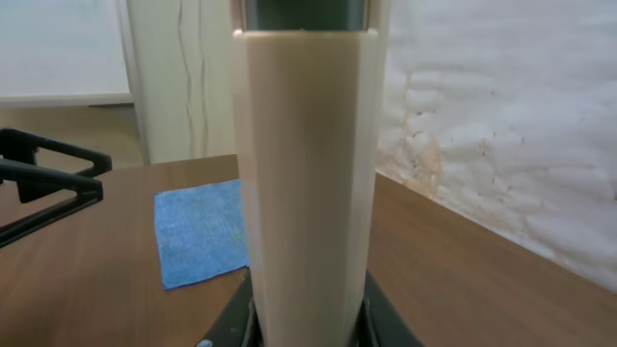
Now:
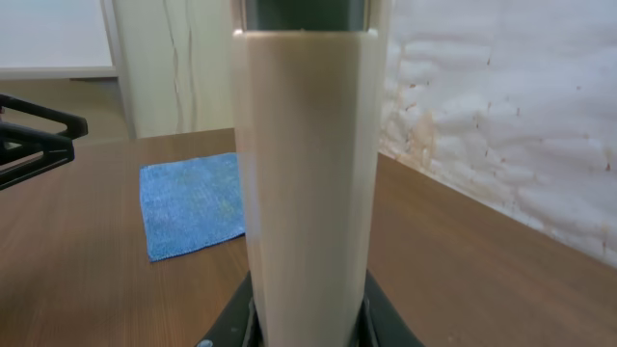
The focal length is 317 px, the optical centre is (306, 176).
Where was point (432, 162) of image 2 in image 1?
[440, 188]
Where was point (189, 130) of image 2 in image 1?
[201, 155]
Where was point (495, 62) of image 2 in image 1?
[498, 92]
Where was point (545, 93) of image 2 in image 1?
[548, 123]
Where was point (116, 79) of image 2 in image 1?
[132, 105]
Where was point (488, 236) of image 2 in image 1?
[497, 265]
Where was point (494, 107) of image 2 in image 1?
[499, 136]
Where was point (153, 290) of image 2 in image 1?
[168, 319]
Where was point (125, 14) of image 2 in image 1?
[143, 45]
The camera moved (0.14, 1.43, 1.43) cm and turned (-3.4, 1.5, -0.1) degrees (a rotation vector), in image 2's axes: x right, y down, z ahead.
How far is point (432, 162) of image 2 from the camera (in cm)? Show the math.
In image 1: (440, 188)
Lens distortion: small
Corrected for the turn = (440, 188) rotated by (3.4, -1.5, 0.1) degrees = (430, 169)
Disparity in y = 169 − 162 = 7 px, too small to triangulate
Estimated depth ≈ 59.8 cm
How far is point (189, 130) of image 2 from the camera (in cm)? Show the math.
In image 1: (201, 155)
Lens distortion: small
Corrected for the turn = (201, 155) rotated by (3.4, -1.5, 0.1) degrees = (191, 136)
Disparity in y = 136 − 130 = 6 px, too small to triangulate
Estimated depth ≈ 135.0 cm
